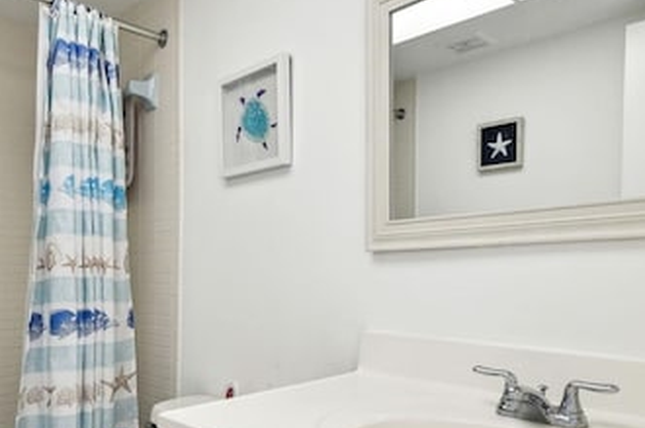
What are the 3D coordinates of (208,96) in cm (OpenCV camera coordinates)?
(-38, -38, 179)

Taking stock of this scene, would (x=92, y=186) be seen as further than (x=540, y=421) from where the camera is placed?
Yes

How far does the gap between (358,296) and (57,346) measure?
94 centimetres

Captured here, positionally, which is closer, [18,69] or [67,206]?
[67,206]

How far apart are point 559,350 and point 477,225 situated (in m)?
0.30

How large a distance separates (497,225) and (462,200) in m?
0.11

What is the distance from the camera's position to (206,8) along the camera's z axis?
1843mm

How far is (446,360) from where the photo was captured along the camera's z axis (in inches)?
42.0

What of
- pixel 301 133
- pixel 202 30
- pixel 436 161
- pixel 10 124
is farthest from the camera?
pixel 10 124

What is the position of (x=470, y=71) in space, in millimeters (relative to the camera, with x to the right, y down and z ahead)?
(324, -304, 1164)

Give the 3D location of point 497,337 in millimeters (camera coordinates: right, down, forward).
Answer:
(360, 257, 1021)

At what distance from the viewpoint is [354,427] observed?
0.81m

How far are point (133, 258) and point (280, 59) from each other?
1.03 metres

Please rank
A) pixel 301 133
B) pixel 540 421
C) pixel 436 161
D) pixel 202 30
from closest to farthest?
pixel 540 421
pixel 436 161
pixel 301 133
pixel 202 30

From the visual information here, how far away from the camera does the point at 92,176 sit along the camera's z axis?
169 cm

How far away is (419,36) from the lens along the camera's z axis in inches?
49.0

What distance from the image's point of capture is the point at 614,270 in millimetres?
902

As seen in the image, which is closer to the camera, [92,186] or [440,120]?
[440,120]

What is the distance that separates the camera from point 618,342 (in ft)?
2.88

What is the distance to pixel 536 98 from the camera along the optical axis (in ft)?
3.45

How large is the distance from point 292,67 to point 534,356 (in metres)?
1.01

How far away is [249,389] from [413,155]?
2.78ft

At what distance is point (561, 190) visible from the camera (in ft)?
3.23
